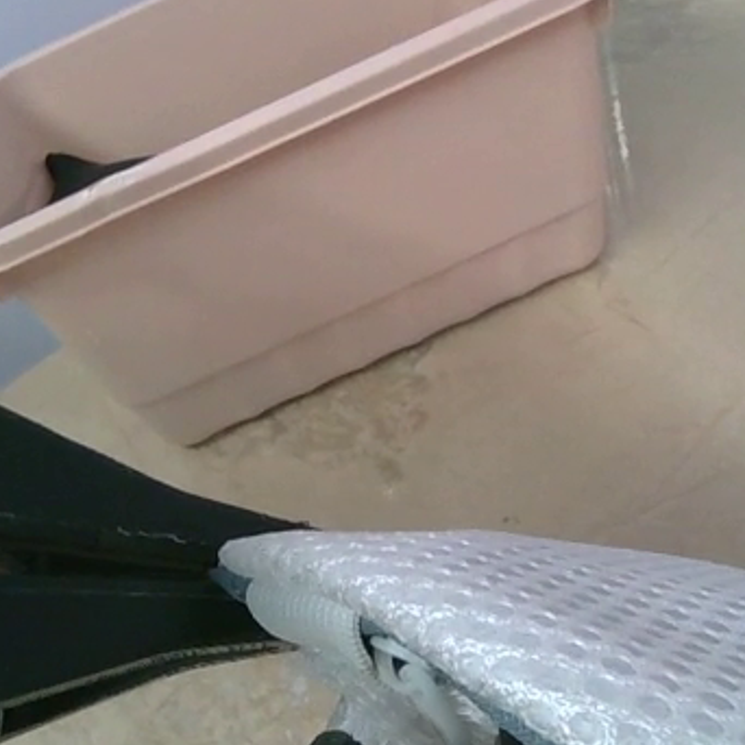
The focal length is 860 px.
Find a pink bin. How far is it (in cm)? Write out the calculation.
Pixel: (375, 138)
Opposite edges: (8, 295), (599, 27)
Size in pixels = √((599 − 8)² + (295 − 27)²) = 649 px
Actual size ≈ 25.3 cm
Distance = focal length × actual size / size in pixels = 860 × 25.3 / 649 = 33.5 cm
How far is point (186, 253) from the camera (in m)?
0.341
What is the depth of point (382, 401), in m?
0.414
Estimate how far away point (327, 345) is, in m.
0.406
